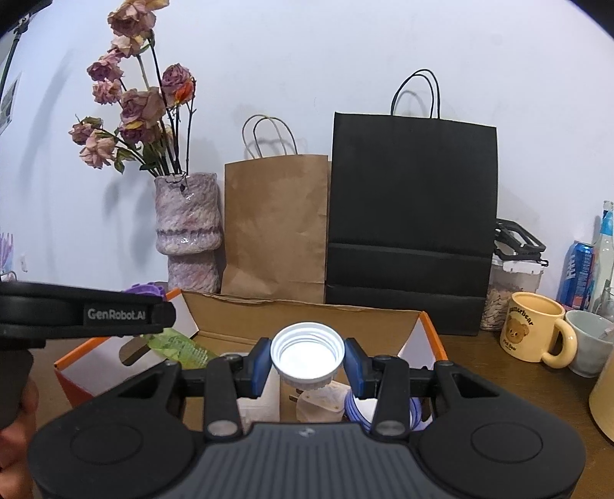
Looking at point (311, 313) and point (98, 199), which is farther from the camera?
point (98, 199)

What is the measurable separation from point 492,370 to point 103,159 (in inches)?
28.44

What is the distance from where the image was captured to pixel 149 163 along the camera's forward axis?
0.459 meters

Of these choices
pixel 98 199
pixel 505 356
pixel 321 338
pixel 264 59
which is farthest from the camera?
pixel 98 199

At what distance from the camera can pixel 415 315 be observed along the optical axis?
12.71 inches

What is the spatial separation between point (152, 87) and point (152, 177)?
0.995ft

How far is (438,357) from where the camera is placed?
23.1 centimetres

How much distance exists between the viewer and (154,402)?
0.063 meters

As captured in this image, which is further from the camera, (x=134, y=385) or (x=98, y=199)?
(x=98, y=199)

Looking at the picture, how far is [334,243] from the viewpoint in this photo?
42.4cm

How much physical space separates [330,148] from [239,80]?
25.4 cm

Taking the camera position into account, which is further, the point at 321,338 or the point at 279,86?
the point at 279,86

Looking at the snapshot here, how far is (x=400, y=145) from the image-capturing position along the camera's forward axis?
365mm

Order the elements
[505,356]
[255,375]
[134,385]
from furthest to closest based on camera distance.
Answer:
[505,356] → [255,375] → [134,385]

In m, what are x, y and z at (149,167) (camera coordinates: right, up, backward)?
(-0.302, 0.210, -0.453)

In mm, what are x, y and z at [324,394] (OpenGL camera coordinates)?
(14, -103, -237)

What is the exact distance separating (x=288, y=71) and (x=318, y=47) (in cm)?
8.1

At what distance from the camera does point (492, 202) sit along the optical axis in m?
0.343

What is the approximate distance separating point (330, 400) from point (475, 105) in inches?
21.42

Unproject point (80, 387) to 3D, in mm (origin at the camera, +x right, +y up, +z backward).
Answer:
(-181, -87, -160)

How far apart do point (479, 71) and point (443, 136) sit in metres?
0.237

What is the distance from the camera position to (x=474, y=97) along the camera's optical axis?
38.9 cm

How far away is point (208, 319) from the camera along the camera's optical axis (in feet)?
1.270
